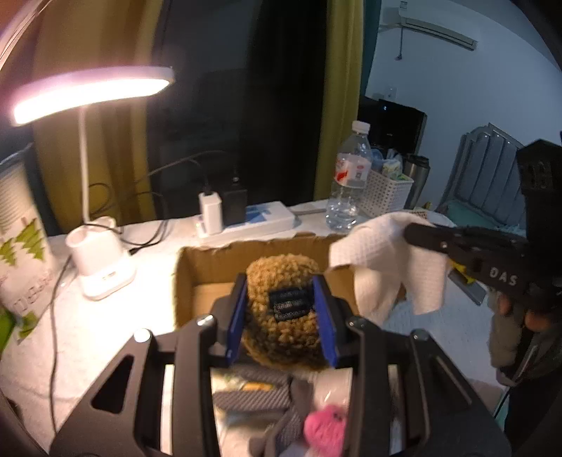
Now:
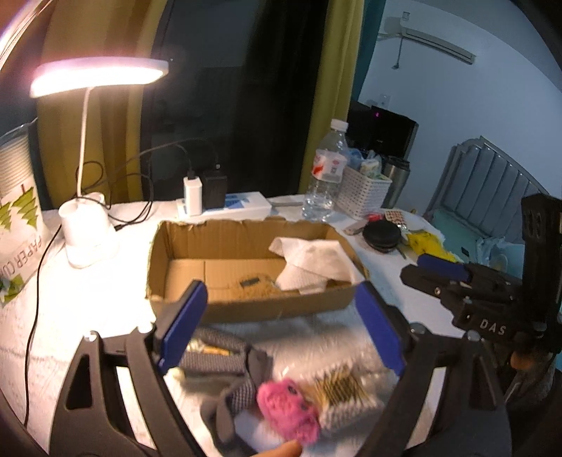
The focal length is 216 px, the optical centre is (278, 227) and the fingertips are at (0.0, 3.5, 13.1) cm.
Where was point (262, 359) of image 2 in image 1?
[304, 388]
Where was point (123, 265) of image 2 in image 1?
[142, 294]
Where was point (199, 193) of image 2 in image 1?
[218, 210]
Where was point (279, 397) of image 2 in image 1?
[326, 426]
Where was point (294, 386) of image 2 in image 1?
[338, 412]
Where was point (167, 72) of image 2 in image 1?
[172, 81]
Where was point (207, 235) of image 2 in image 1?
[232, 258]
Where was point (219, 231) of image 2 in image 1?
[245, 253]
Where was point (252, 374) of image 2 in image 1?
[297, 406]
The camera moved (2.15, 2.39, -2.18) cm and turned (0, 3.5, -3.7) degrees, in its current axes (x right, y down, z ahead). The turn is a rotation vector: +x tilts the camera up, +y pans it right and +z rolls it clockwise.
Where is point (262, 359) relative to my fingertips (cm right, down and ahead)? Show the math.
In image 1: (304, 388)
Lens distortion: too large to triangulate
Depth by eye ≈ 19.1 cm
Right of the camera ≈ -1.6 cm
Down from the camera ≈ 13.6 cm
From the fingertips = (right, down, depth) - fingertips = (-1.6, 13.6, 19.1) - (0.0, 3.5, 13.1) = (-1.6, 10.1, 6.0) cm
If I closed now, would that point be between the fingertips? no
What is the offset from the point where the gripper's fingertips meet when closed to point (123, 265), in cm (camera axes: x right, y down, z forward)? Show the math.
In image 1: (142, 294)
Lens distortion: too large to triangulate
Depth by eye ≈ 25.6 cm
Right of the camera ≈ -23.1 cm
Down from the camera ≈ 5.7 cm
From the fingertips = (right, down, depth) - fingertips = (-23.1, 5.7, 25.6) - (0.0, 3.5, 13.1) = (-23.1, 2.2, 12.5) cm
If I closed now, would that point be between the fingertips? no
